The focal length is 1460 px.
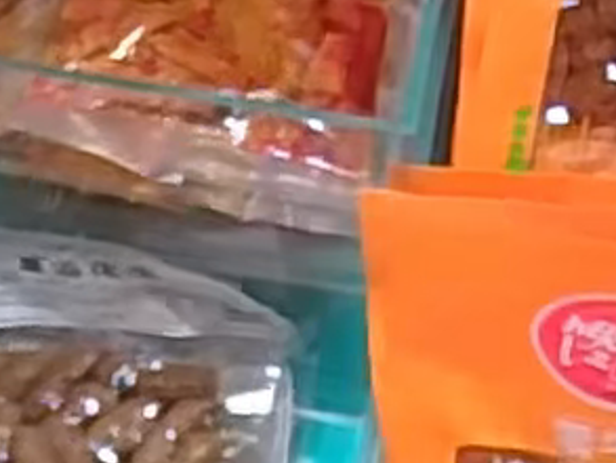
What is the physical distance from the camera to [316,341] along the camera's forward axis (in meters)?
0.560

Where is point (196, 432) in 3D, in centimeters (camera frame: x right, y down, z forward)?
(-3.9, 6.9, 51.0)

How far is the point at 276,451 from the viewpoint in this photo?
54.2 cm

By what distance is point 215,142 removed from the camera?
0.465 m

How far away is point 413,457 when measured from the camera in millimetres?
464

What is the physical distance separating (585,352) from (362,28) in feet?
0.468

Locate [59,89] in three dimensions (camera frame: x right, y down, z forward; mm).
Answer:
(-80, -46, 466)

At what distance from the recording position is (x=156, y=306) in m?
0.523

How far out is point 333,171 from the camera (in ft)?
1.534

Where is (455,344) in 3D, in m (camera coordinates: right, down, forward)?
(0.044, 0.034, 0.448)

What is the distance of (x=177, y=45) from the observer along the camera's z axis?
18.69 inches

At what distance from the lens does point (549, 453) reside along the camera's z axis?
1.483 feet

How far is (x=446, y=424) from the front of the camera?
0.460 meters
